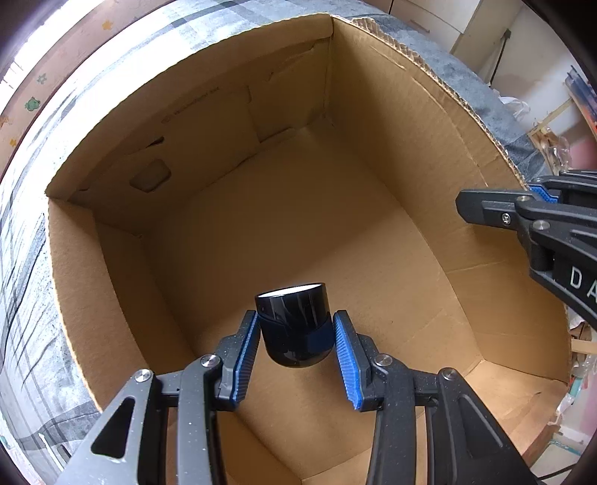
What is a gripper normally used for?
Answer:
Grasping and holding objects
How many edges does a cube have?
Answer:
A cube has 12 edges.
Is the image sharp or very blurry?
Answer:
Fairly sharp
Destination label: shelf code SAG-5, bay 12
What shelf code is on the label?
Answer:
The shelf code is SAG-5.
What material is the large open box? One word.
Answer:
Cardboard
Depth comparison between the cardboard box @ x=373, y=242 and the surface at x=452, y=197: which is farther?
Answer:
The cardboard box @ x=373, y=242
